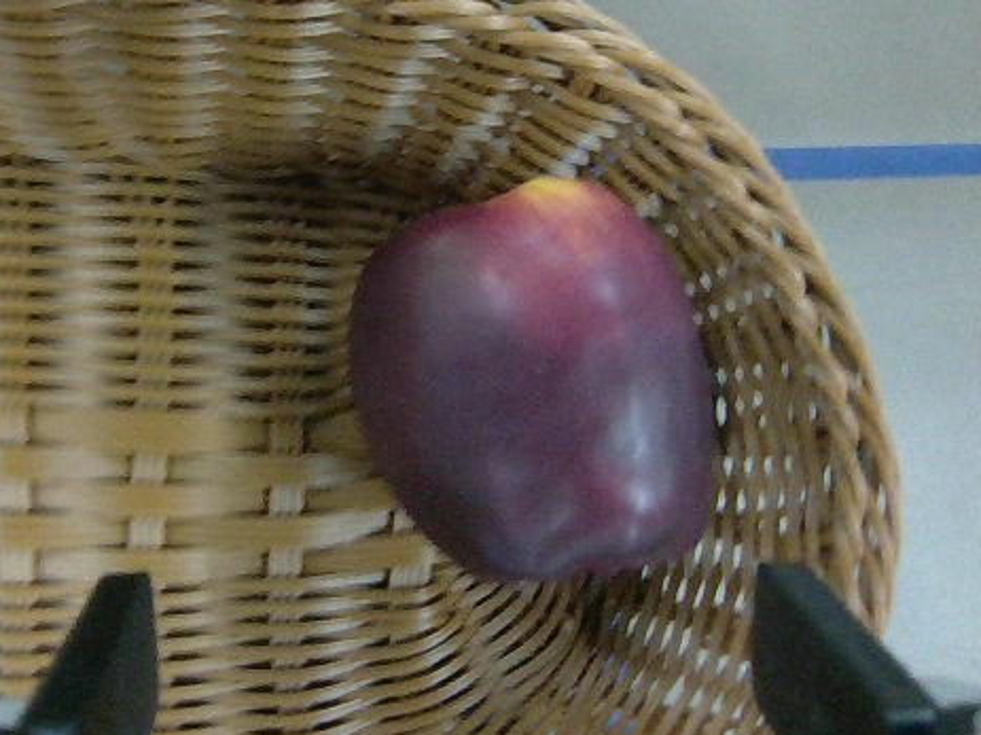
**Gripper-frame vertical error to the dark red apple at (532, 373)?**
2.7 cm up

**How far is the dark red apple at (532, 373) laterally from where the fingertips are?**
1.9 cm to the right

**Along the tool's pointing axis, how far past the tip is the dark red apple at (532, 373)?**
approx. 4.0 cm

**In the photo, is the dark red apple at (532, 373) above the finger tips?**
yes

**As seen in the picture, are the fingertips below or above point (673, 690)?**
above

